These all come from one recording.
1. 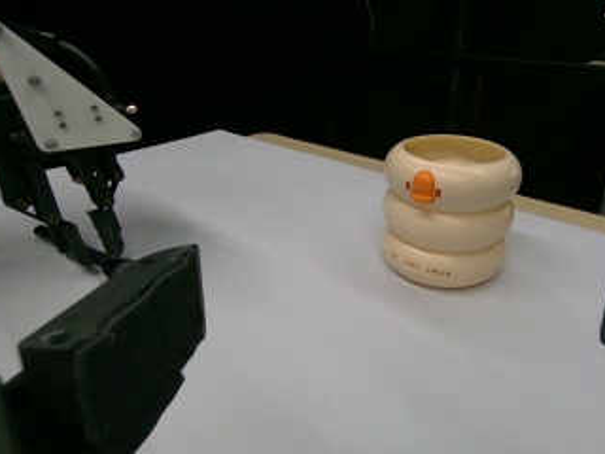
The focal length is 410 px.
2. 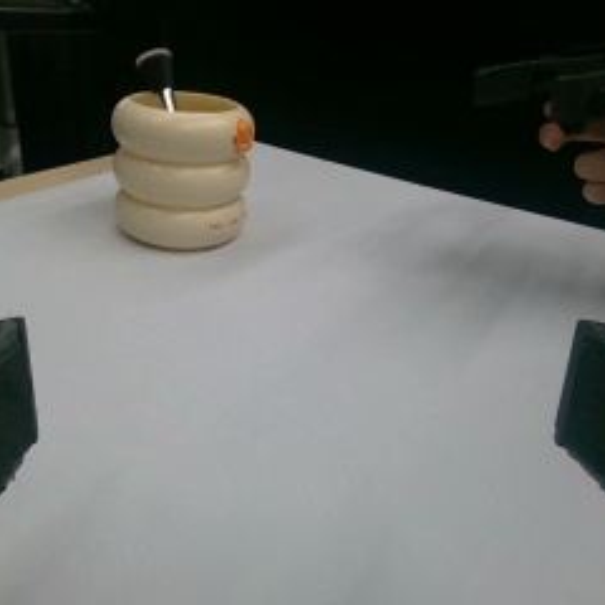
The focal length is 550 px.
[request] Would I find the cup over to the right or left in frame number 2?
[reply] left
